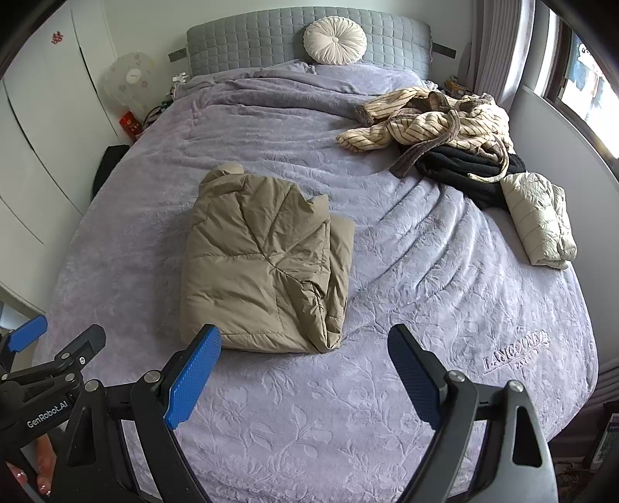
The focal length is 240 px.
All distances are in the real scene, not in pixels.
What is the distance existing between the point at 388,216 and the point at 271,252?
0.271m

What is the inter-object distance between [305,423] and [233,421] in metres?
0.108

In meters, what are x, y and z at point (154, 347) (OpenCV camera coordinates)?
(-0.229, 0.129, 0.299)

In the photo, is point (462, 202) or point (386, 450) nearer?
point (386, 450)

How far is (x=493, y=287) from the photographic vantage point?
37.9cm

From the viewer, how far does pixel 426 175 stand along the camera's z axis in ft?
1.687

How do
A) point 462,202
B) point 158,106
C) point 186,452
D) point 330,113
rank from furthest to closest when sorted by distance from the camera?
point 158,106 → point 330,113 → point 462,202 → point 186,452

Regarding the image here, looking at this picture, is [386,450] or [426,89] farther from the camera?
[426,89]

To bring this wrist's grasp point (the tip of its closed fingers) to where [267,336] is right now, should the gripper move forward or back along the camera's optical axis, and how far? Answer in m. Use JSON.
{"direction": "forward", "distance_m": 0.143}

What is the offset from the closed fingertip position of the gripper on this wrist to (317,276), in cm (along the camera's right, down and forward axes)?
(1.6, -2.1, 17.7)

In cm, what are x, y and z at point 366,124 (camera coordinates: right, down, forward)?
(18.4, -41.0, 60.0)

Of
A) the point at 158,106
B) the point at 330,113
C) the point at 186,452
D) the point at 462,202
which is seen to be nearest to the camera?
the point at 186,452

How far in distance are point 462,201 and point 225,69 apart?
1.154 metres

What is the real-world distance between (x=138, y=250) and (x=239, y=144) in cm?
38.5

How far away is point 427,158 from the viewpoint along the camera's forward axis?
49.5cm

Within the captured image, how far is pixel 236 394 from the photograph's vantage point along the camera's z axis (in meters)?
0.315

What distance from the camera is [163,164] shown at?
57.1 centimetres

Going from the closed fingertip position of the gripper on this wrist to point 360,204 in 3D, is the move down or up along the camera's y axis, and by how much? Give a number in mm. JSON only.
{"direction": "up", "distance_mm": 151}

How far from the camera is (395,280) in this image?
1.330 feet

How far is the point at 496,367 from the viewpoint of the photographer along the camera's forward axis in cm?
30.8

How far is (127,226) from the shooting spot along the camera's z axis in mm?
447

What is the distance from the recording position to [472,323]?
1.166 feet

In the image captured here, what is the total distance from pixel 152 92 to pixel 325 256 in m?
1.809

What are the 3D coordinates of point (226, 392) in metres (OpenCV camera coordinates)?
(-0.119, 0.197, 0.315)

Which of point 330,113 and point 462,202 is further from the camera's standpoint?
point 330,113

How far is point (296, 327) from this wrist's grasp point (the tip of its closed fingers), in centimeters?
15.9

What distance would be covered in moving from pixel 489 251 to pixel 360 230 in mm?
310
